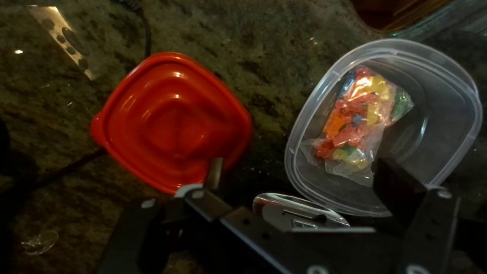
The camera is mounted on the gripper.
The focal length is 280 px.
**With the gripper opened to 9 cm, will the red lid near (173,118) fit between the fingers?**
no

**Which is nearer to us in this shot, the bowl near (448,125) or the red lid near (173,118)? Tell me briefly.**
the bowl

